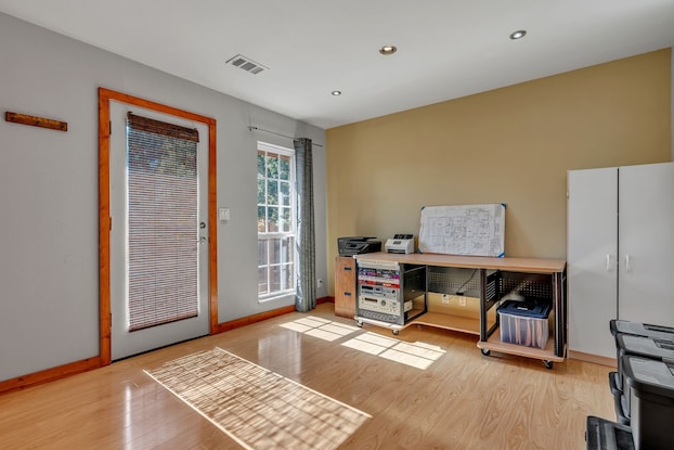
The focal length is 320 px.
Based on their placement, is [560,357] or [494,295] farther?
[494,295]

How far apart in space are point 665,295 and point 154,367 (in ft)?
13.0

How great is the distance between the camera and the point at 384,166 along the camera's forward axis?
13.9 ft

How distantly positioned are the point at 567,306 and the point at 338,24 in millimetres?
2971

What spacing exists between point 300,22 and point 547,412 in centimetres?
303

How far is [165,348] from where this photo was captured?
3022mm

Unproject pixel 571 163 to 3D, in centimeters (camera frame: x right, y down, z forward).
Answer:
(220, -58, 295)

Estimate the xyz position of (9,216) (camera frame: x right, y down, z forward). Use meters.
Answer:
(-2.27, -0.06, 2.24)

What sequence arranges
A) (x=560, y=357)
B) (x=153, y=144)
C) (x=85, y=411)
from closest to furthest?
(x=85, y=411) < (x=560, y=357) < (x=153, y=144)

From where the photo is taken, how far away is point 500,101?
10.9 ft

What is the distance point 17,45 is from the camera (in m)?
2.28

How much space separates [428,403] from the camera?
2.03 meters

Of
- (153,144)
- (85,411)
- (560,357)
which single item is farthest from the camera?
(153,144)

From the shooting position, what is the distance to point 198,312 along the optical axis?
10.8ft

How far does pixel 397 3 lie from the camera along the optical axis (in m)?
2.08

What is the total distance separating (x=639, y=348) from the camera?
1108 mm

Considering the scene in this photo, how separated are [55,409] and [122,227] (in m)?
1.36

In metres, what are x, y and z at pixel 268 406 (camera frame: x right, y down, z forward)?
(-0.44, 1.16, 2.05)

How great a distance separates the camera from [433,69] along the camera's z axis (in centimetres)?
296

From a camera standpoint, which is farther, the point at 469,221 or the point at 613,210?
the point at 469,221

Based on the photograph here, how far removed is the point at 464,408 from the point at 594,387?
102cm

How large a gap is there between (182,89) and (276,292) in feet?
8.37

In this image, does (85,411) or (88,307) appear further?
(88,307)
